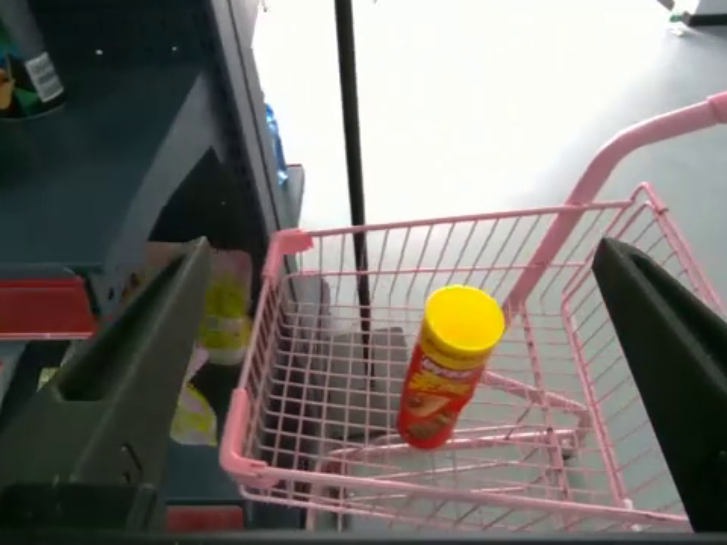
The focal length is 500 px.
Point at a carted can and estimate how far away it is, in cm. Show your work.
Pixel: (447, 364)
Edges: (412, 358), (481, 377)
Apparent span = √((481 - 412)² + (377 - 358)²) = 72 px
Actual span ≈ 6.1 cm
Distance = focal length × actual span / apparent span = 500 × 6.1 / 72 = 42.4 cm
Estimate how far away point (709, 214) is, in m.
1.575
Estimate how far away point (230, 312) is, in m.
0.625
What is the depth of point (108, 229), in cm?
30.9
